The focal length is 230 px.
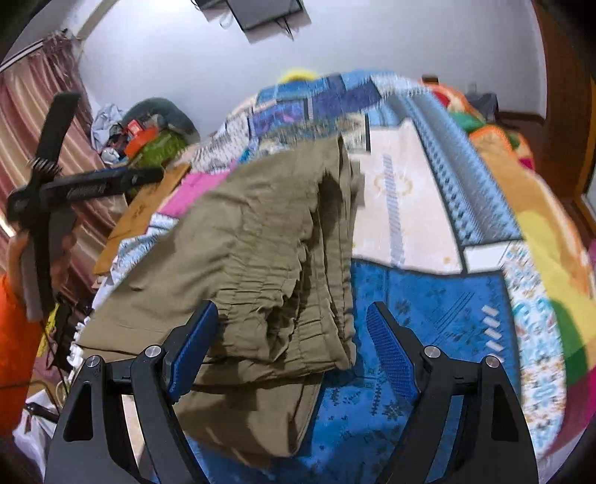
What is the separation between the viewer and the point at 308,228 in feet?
0.51

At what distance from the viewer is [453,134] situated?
0.27 m

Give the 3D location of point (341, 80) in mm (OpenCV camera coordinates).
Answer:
(162, -534, 585)

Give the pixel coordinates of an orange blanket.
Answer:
(522,179)

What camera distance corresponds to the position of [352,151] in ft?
1.11

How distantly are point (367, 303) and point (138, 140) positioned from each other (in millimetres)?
1691

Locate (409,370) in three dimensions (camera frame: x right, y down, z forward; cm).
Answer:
(4.0, 4.2, 6.2)

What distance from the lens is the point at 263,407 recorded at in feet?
0.34

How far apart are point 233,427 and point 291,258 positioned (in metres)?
0.11

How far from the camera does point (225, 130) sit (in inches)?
27.78

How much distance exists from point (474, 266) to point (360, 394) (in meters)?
0.15

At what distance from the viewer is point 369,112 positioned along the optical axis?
16.35 inches

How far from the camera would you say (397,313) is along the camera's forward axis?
0.15 meters

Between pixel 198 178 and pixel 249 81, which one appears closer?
pixel 198 178

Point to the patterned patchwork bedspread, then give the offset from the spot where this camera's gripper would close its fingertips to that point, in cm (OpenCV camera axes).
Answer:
(428, 298), offset (10.7, 0.4, 2.6)

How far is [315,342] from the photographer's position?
0.384 feet

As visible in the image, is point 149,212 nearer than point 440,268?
No

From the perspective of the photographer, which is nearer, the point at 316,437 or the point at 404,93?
the point at 316,437

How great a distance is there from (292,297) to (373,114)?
43.2 cm
